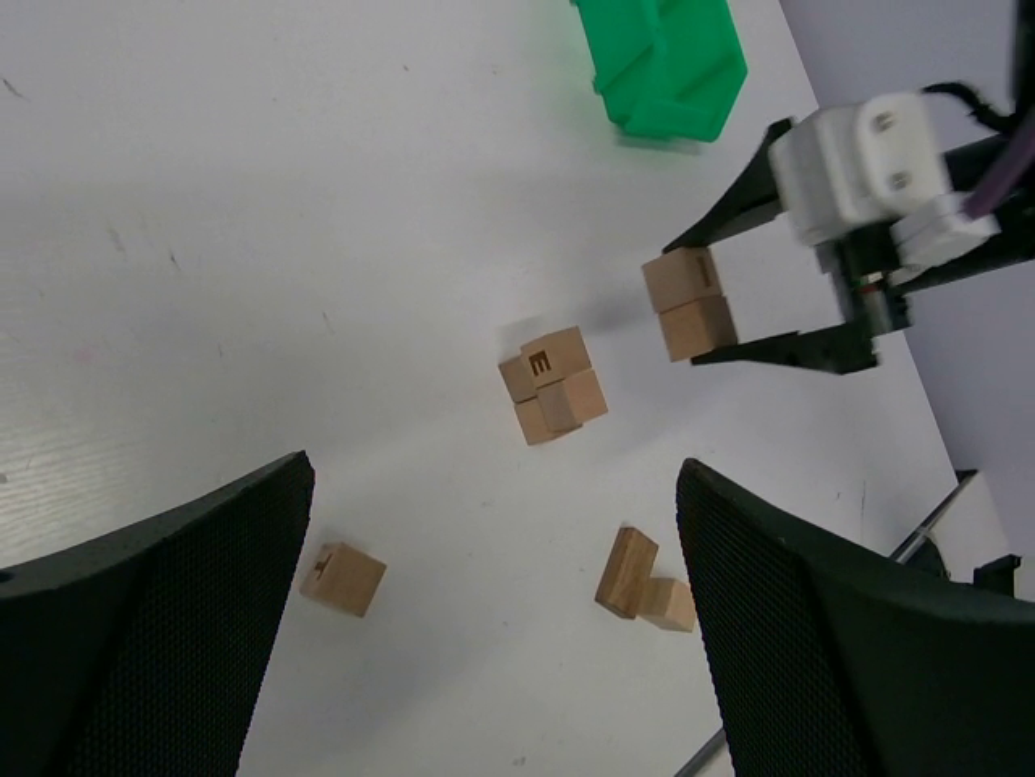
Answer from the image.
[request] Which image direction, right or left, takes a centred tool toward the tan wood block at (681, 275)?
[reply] Right.
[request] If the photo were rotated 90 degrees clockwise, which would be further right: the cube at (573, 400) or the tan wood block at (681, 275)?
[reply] The tan wood block.
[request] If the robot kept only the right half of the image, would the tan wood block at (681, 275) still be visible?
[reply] Yes.
